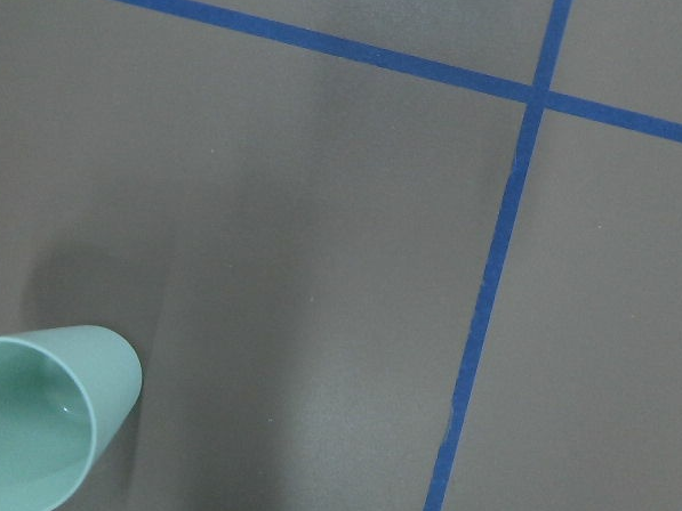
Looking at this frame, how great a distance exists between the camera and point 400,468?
30.4 centimetres

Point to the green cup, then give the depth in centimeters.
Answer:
(41,424), 27.7 centimeters

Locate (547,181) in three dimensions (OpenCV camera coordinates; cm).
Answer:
(11.6, -4.2, 29.5)

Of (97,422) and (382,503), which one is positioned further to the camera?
(382,503)

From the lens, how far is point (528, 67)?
29.1cm

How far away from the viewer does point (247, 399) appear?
300 mm

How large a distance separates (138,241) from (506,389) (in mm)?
225

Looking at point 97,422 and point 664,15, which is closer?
point 97,422

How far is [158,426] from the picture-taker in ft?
0.986

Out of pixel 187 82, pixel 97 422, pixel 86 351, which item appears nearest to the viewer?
pixel 97 422

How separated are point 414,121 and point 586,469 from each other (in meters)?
0.226

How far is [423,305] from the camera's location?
29.9cm

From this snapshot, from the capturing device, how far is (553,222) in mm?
297

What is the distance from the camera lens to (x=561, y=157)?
294mm

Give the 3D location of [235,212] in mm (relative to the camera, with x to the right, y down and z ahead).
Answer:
(-58, -24, 294)

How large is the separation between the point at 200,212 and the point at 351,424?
0.148 m

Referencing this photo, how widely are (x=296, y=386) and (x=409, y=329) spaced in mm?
72

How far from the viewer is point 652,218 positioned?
29.7 centimetres
